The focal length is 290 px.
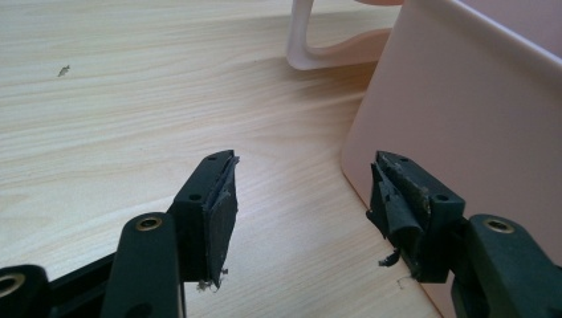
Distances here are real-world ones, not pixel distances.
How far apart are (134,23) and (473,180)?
33.5cm

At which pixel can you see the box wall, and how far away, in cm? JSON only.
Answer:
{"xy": [463, 113], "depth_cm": 11.4}

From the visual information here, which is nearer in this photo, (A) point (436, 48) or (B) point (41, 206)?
(A) point (436, 48)

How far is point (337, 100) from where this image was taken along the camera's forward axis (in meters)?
0.265

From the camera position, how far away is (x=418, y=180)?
0.266 ft

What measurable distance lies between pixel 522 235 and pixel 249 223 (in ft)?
0.446

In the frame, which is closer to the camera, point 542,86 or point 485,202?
point 542,86

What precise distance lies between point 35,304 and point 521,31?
282 millimetres

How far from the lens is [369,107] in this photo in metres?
0.164

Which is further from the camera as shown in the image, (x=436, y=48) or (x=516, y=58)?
(x=436, y=48)

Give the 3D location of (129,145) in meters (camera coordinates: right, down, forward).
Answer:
(-0.106, -0.010, 0.200)

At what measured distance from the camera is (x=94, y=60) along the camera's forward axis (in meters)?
0.254

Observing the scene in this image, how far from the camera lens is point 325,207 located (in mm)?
190

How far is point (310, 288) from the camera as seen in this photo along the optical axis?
0.156 m

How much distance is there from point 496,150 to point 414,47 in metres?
0.056

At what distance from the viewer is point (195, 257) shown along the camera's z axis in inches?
2.89

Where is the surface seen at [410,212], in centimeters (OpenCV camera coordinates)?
(3.6, 1.5, 7.9)

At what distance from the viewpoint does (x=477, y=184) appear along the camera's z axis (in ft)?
0.377
